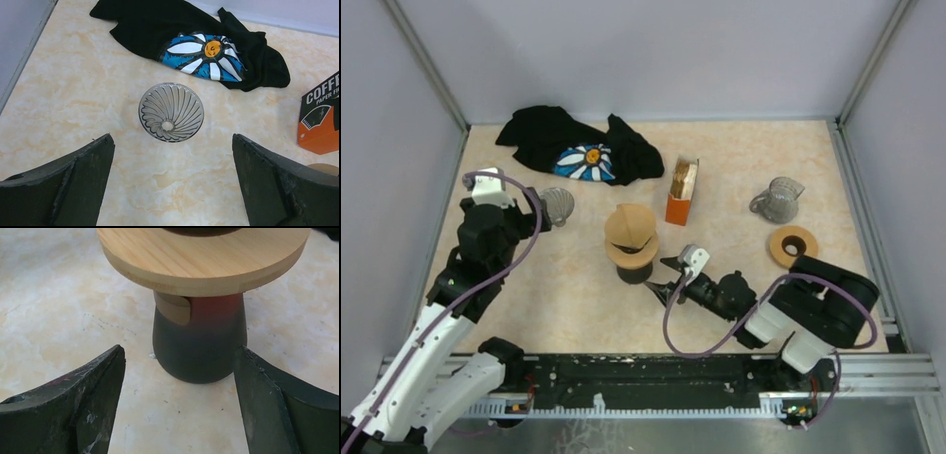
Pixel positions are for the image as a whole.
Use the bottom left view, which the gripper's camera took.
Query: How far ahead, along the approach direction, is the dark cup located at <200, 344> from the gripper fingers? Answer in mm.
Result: 27 mm.
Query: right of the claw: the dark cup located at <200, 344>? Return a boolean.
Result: True
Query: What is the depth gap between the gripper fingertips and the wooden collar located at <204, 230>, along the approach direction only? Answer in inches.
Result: 1.5 in.
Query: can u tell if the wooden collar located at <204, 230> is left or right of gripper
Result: Right.
